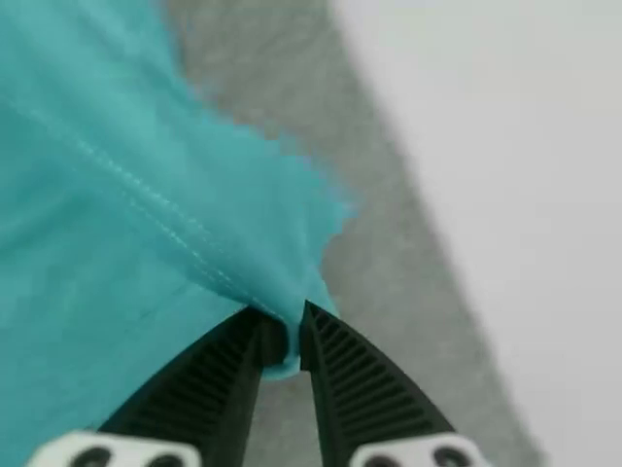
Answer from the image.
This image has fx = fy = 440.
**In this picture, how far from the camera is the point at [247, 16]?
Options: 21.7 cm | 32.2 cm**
21.7 cm

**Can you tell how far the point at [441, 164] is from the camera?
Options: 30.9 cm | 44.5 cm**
30.9 cm

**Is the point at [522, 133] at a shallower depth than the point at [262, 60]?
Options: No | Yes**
No

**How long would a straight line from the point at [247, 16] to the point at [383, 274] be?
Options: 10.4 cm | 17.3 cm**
17.3 cm

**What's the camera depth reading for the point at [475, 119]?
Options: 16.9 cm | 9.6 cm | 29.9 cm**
29.9 cm

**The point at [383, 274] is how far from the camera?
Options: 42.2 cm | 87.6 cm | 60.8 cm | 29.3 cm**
29.3 cm

